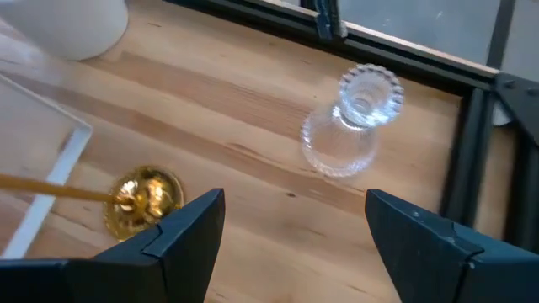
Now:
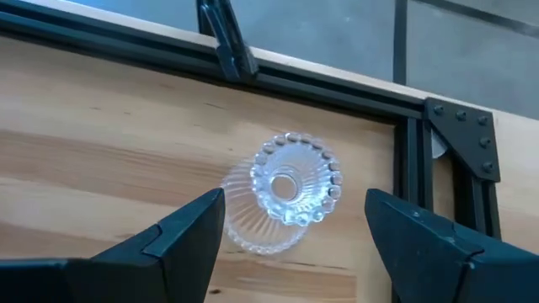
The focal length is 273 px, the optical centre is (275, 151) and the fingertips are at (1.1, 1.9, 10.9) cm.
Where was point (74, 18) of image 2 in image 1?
out of view
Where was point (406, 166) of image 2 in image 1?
[465, 129]
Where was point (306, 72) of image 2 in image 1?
[387, 42]
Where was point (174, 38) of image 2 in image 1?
[283, 7]
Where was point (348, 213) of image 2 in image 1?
[404, 161]
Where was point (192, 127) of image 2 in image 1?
[289, 77]
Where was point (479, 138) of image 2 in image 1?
out of view
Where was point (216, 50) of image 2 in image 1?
[315, 18]
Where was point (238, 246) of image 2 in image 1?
[312, 166]
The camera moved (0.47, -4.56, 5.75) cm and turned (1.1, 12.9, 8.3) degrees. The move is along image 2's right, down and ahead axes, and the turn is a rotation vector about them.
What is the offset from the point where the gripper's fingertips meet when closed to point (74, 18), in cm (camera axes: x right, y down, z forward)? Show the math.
Match in image 1: out of view, so can't triangulate
Depth ≈ 18.5 cm
Right of the camera ≈ -13.8 cm
Down from the camera ≈ -9.2 cm
From the fingertips = (right, down, depth) - fingertips = (-13.8, -9.2, 18.5) - (1.1, 1.9, 10.9) = (-14.9, -11.1, 7.6) cm
Between the fingers? no
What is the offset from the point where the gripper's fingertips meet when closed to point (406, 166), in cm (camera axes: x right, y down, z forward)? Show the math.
Match in image 1: (465, 129)
Lens distortion: small
With the camera's turn undone = (465, 129) rotated by (-1.1, -12.9, -8.3) degrees = (381, 117)
Parallax in y = 117 - 166 = -49 px
Pixels from centre = 117 - 151 = -34 px
Depth = (focal length × move down - pixels from centre × move ahead) / parallax = (273 × (-4.56) - (-34) × 5.75) / (-49) = (-1244.88 - (-195.5)) / (-49) = -1049.38 / (-49) = 21.4 cm
Right of the camera = (x - centre x) × depth / focal length = (406 - 275) × 21.4 / 273 = 10.3 cm
Down from the camera = (y - centre y) × depth / focal length = (166 - 151) × 21.4 / 273 = 1.2 cm
From the fingertips = (right, down, depth) - fingertips = (10.3, 1.2, 21.4) - (1.1, 1.9, 10.9) = (9.2, -0.7, 10.5) cm
Between the fingers? no
